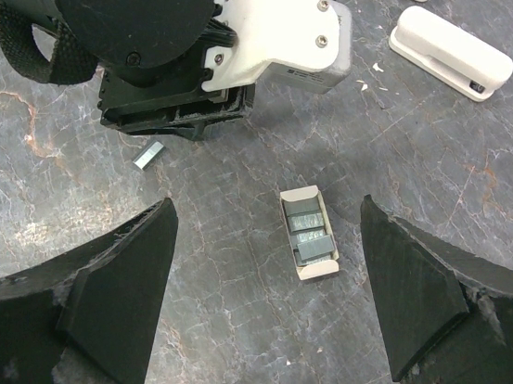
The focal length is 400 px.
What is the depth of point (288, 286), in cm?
30.0
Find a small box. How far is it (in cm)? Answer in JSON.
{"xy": [310, 233], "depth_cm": 30.6}
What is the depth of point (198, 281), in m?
0.297
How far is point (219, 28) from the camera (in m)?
0.202
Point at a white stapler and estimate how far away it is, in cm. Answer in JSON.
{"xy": [468, 64], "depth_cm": 33.7}
